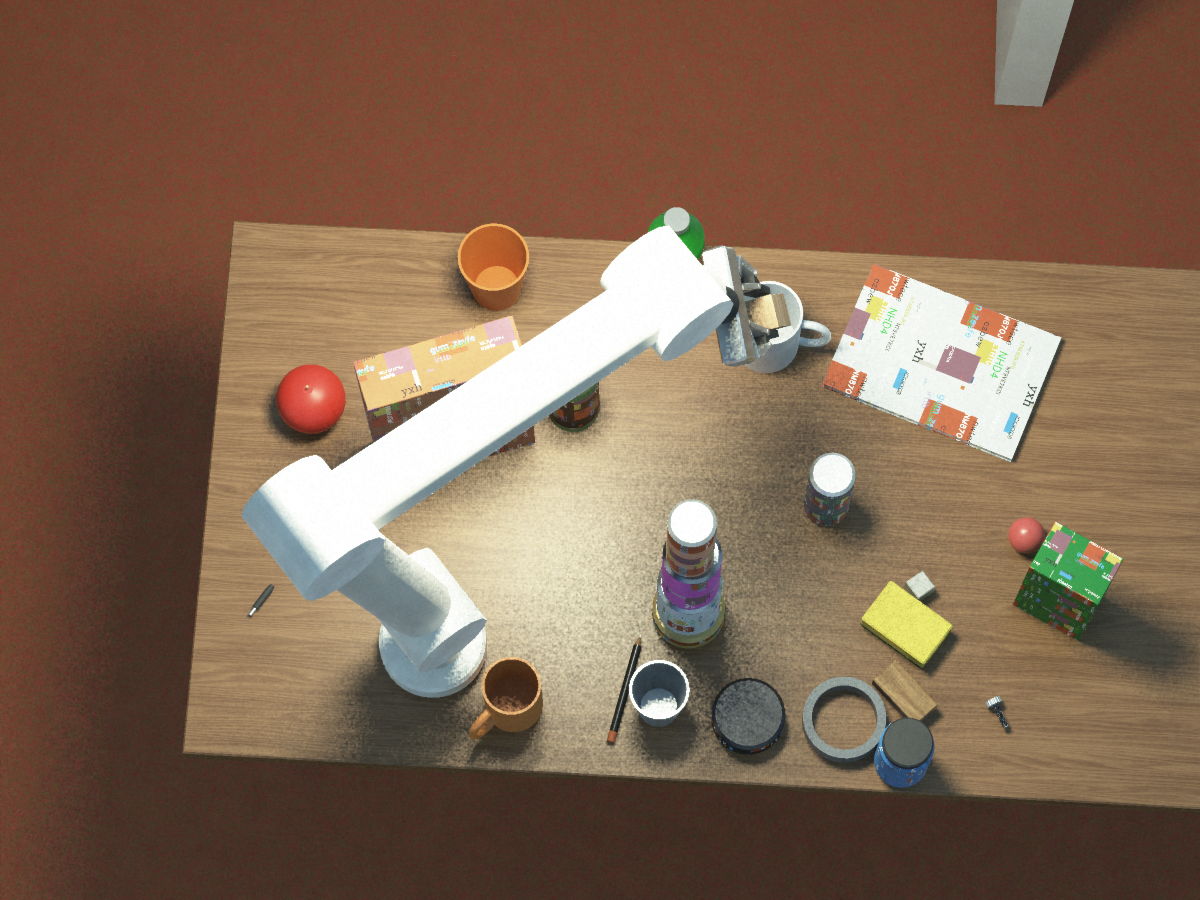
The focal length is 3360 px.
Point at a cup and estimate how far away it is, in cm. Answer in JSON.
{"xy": [494, 265], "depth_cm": 407.5}
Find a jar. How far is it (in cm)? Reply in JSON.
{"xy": [904, 752], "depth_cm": 378.9}
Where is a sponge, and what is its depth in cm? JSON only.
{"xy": [906, 624], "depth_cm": 391.6}
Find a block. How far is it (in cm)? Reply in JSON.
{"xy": [919, 586], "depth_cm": 393.5}
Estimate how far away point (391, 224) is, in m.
4.921
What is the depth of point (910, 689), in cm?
390.1
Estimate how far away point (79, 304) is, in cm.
489.0
